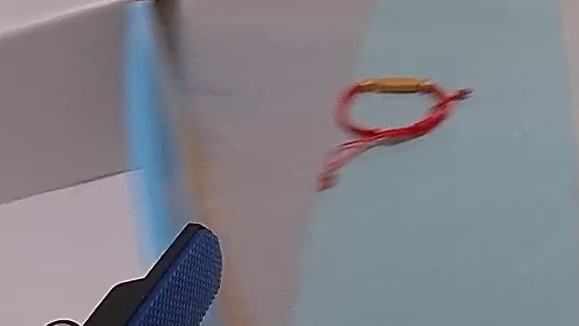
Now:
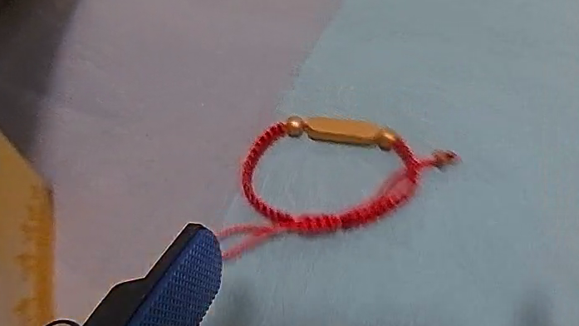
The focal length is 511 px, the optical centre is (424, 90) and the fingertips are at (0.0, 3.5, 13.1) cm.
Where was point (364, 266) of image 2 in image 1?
[421, 163]
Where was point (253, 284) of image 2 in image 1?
[352, 184]
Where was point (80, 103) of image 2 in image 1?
[207, 90]
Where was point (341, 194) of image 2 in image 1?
[405, 118]
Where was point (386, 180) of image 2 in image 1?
[430, 108]
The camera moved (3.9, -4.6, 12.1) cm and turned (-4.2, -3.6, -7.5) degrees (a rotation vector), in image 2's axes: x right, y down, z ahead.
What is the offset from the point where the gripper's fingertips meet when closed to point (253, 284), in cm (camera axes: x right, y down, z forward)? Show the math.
Match in image 1: (352, 184)
Lens distortion: too large to triangulate
Estimated depth: about 16.7 cm
Right of the camera: about -6.1 cm
Down from the camera: about 7.0 cm
From the fingertips = (right, down, depth) - fingertips = (-6.1, 7.0, 16.7) - (0.0, 3.5, 13.1) = (-6.1, 3.5, 3.6) cm
Between the fingers? no
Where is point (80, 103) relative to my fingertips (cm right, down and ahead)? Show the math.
Match in image 1: (207, 90)
Lens distortion: too large to triangulate
Estimated depth: about 20.1 cm
Right of the camera: about -16.1 cm
Down from the camera: about 0.6 cm
From the fingertips = (right, down, depth) - fingertips = (-16.1, 0.6, 20.1) - (0.0, 3.5, 13.1) = (-16.1, -2.9, 7.0) cm
Between the fingers? no
